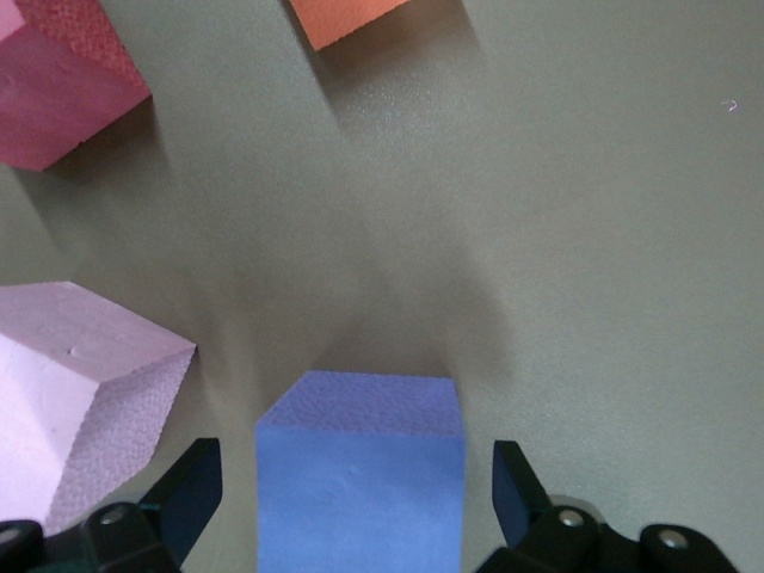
From the end effector fingertips to the pale pink block near (91,375) it is 3.6 in.
To face the blue block near (362,450) head-on, the arm should shift in its camera frame up.
